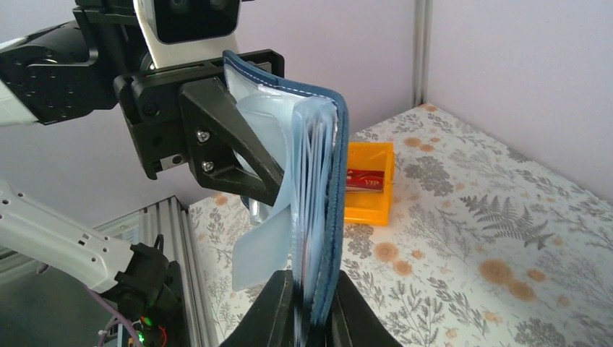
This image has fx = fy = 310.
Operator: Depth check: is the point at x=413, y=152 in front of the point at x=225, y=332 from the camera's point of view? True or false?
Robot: false
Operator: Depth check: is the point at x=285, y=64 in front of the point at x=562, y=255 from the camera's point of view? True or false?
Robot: false
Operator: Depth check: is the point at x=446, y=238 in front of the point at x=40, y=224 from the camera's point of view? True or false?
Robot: false
